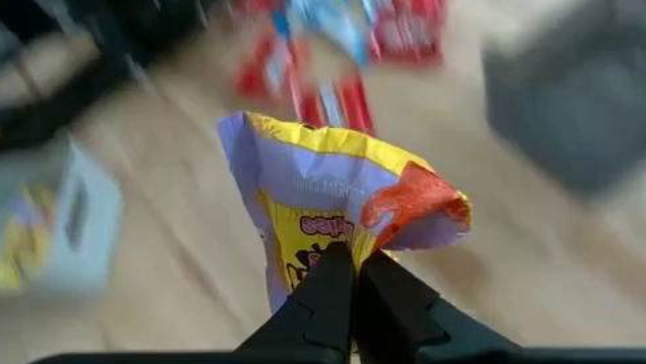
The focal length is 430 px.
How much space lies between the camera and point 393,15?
472mm

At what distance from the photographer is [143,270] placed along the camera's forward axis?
1.346ft

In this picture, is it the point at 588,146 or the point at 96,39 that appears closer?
the point at 588,146

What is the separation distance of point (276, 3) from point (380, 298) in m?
0.514

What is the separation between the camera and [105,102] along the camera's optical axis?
52.6cm

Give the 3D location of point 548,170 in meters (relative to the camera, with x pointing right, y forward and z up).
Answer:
(0.186, 0.361, 0.010)

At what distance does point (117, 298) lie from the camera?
1.322 ft

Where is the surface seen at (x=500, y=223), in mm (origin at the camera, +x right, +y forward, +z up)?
(143, 351, -33)

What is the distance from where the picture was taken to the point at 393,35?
18.11 inches

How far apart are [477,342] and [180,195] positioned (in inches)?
16.38

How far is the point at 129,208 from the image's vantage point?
44.8 centimetres

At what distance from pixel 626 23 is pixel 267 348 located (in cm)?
48.3

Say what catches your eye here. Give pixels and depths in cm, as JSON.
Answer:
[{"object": "yellow candy packet", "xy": [326, 207], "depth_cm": 10.9}]

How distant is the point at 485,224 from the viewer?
1.161ft

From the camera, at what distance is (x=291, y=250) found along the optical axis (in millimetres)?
115

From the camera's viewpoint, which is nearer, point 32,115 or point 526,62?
point 526,62

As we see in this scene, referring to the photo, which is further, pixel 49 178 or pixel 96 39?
pixel 96 39

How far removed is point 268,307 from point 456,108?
24.9 centimetres
